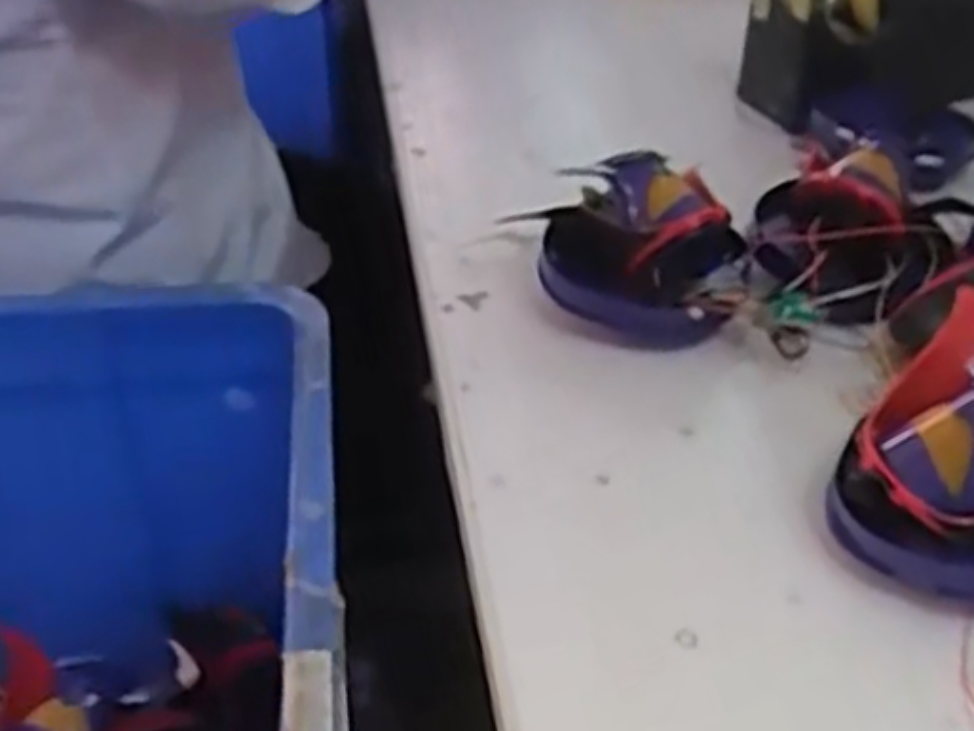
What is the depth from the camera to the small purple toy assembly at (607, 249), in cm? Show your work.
Edge pixels: (566, 169), (702, 340)
Real size parallel to the image plane ≈ 11.4 cm
Apparent size = sqrt((702 - 566)^2 + (340 - 169)^2) = 218 px
Focal length ≈ 1200 px
Depth = focal length * real size / apparent size = 1200 * 11.4 / 218 = 62.8 cm
